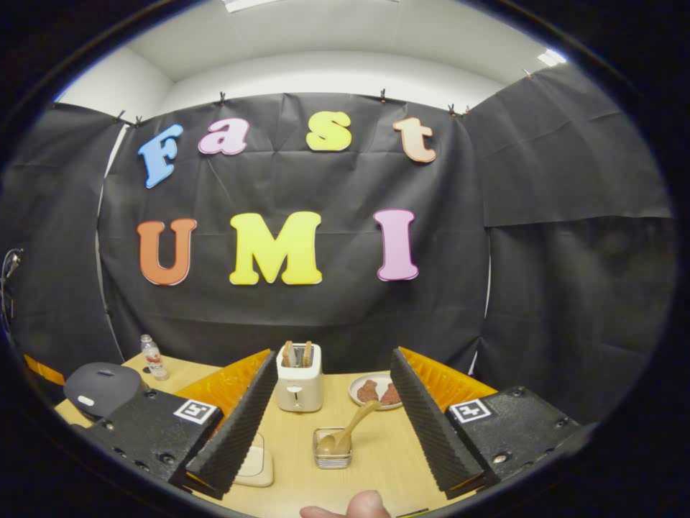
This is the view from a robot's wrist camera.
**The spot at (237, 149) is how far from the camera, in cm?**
82.4 cm

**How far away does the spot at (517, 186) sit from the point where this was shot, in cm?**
72.8 cm

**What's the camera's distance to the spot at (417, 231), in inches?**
35.3 in

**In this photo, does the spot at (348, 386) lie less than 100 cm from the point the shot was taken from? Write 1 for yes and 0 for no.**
1

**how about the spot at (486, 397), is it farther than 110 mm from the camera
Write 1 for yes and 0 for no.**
0

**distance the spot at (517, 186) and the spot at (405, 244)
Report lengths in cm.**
60.1 cm

